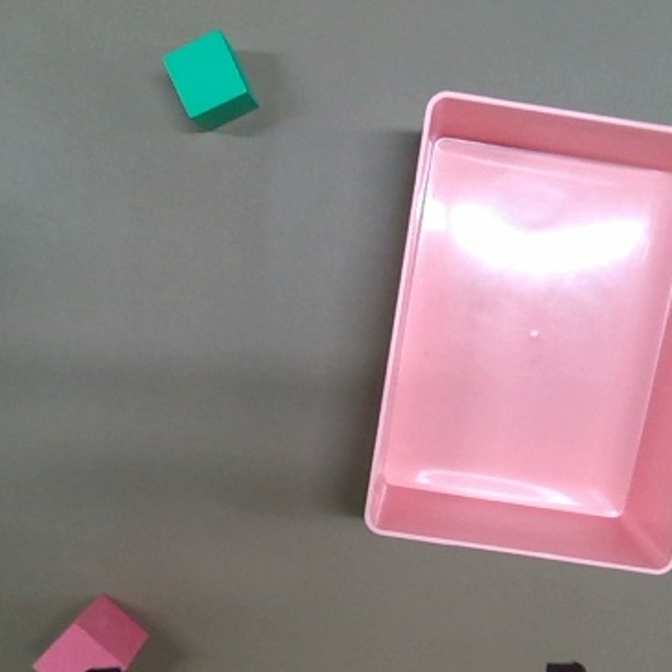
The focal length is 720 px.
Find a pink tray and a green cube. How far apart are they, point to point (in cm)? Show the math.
Pink tray: at (582, 242), depth: about 59.1 cm
Green cube: at (205, 72), depth: about 52.6 cm
Difference across the image: about 31.8 cm
Depth difference = 59.1 - 52.6 = 6.5 cm
Distance = sqrt(difference across the image^2 + depth difference^2) = sqrt(31.8^2 + 6.5^2) = 32.5 cm
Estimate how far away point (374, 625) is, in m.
0.66
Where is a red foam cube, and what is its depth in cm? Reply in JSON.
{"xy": [104, 637], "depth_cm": 62.6}
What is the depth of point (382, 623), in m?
0.66
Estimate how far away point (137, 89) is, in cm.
57.6
